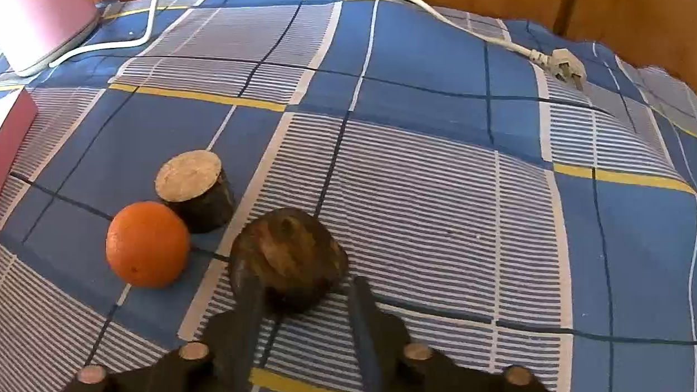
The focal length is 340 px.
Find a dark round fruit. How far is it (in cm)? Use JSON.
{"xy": [285, 251], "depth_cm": 12.9}
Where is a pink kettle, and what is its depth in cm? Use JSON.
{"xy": [38, 5], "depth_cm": 26.8}
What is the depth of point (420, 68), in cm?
23.8
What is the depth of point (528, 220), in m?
0.159
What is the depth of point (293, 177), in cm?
18.9
